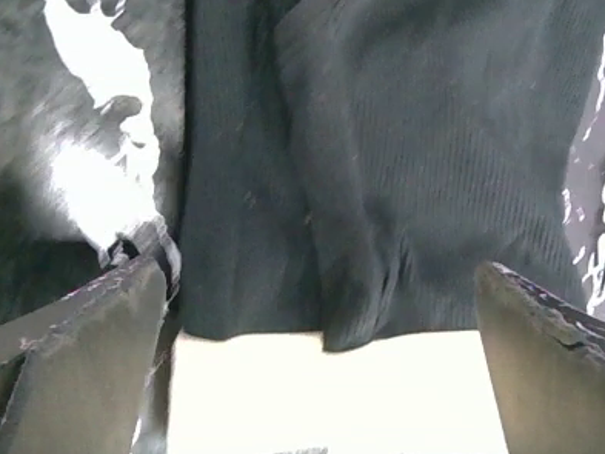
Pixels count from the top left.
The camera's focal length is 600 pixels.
Prompt: Which object, the point at <484, 100> or the point at <19, 240>, has more distance to the camera?
Response: That would be the point at <484, 100>.

Prompt: From this vantage point, how far off is the point at <413, 80>? Report lengths in centimetres. Round it.
Response: 18 cm, roughly.

Prompt: Is the point at <419, 54> less than 10 cm from the camera? (Y/N)
Response: N

Prompt: Distance of the point at <405, 111> from the lens? Report lengths in centimetres. Round it.
Response: It's about 18 cm away.

